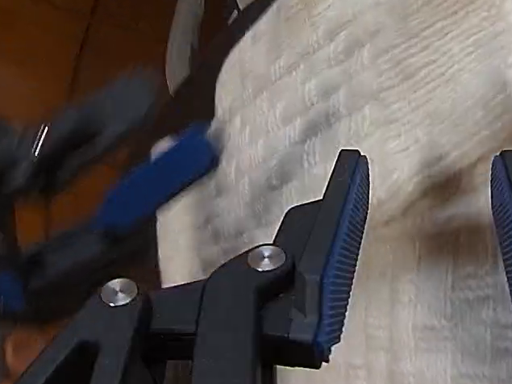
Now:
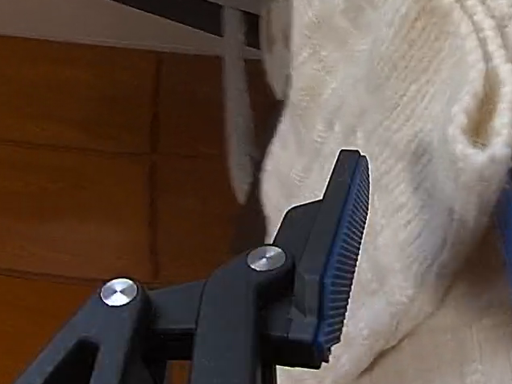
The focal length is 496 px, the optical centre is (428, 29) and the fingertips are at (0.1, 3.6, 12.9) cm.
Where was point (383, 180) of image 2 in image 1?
[382, 94]
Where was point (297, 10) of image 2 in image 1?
out of view
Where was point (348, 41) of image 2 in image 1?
out of view
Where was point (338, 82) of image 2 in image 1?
out of view
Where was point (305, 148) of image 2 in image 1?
[290, 50]
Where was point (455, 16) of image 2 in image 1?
out of view
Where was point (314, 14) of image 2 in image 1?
out of view
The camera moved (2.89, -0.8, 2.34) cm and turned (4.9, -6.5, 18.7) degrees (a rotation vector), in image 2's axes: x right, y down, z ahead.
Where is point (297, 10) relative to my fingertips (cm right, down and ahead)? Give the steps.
Match in image 1: out of view, so can't triangulate
Estimated depth ≈ 28.1 cm
Right of the camera ≈ -7.6 cm
Down from the camera ≈ -1.1 cm
Offset = (right, down, depth) - fingertips = (-7.6, -1.1, 28.1) - (0.1, 3.6, 12.9) = (-7.7, -4.7, 15.2) cm
Between the fingers? no
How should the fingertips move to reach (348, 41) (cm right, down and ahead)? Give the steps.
Match in image 1: out of view, so can't triangulate
Estimated depth ≈ 23.6 cm
Right of the camera = (x - centre x) × depth / focal length = (348 - 428) × 23.6 / 496 = -3.8 cm
Down from the camera = (y - centre y) × depth / focal length = (41 - 29) × 23.6 / 496 = 0.6 cm
Offset = (right, down, depth) - fingertips = (-3.8, 0.6, 23.6) - (0.1, 3.6, 12.9) = (-3.9, -3.0, 10.7) cm
Between the fingers? no
